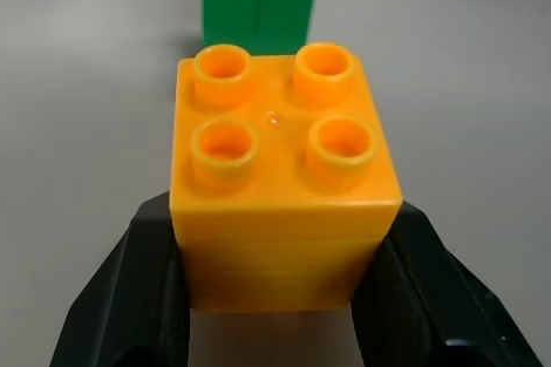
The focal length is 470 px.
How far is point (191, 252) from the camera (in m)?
0.074
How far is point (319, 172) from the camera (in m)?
0.067
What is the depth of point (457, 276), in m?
0.064
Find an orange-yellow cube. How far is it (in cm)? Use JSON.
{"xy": [286, 197], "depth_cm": 6.6}
